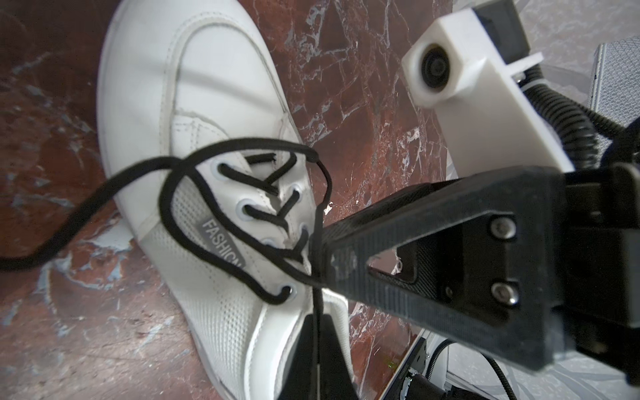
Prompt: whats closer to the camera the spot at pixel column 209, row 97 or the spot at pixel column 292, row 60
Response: The spot at pixel column 209, row 97.

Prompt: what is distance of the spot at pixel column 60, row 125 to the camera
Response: 9.7 centimetres.

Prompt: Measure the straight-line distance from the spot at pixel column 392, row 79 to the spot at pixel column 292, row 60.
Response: 17.5 centimetres.

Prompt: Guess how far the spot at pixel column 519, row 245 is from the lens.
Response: 7.6 centimetres.

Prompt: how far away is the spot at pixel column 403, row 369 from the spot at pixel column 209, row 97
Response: 49.0 centimetres.

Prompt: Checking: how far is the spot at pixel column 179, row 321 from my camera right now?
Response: 13.7 centimetres.

